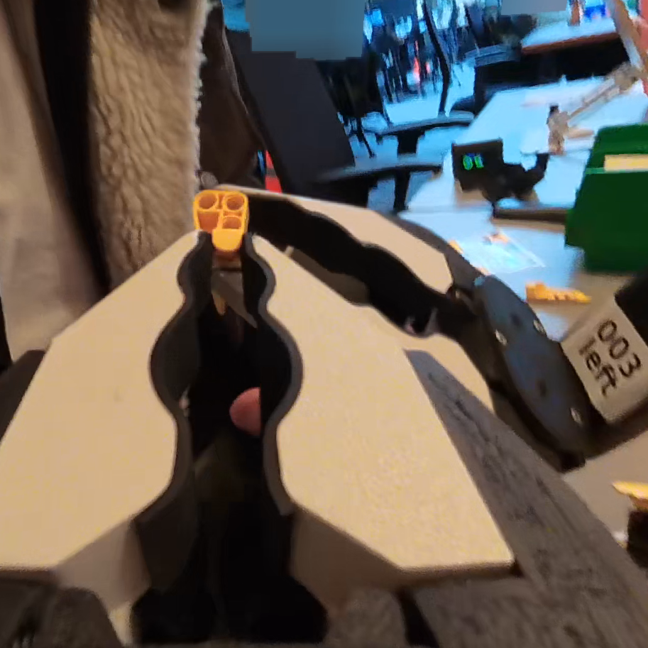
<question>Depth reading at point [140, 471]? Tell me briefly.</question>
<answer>Looks like 72 mm.</answer>
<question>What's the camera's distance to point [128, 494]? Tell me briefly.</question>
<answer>Its depth is about 69 mm.</answer>
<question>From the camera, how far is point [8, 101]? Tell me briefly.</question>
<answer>It's roughly 229 mm from the lens.</answer>
